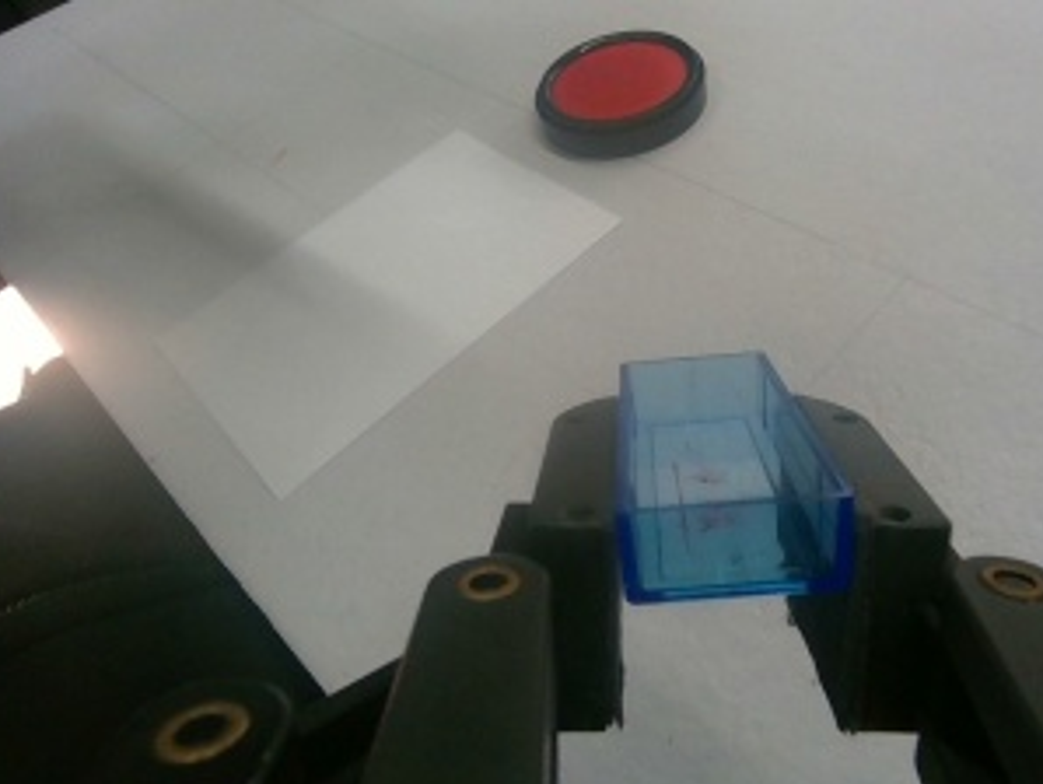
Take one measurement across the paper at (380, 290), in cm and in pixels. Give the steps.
Actual span: about 14.6 cm
Edges: (217, 421), (529, 172)
Apparent span = sqrt((529 - 217)^2 + (421 - 172)^2) = 399 px
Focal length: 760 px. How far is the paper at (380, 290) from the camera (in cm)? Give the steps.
Depth = focal length * actual span / apparent span = 760 * 14.6 / 399 = 27.8 cm
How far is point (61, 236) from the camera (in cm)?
33.4
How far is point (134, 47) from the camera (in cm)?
42.6
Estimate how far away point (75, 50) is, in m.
0.437
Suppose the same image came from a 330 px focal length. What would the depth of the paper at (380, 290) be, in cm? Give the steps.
Depth = focal length * actual span / apparent span = 330 * 14.6 / 399 = 12.1 cm
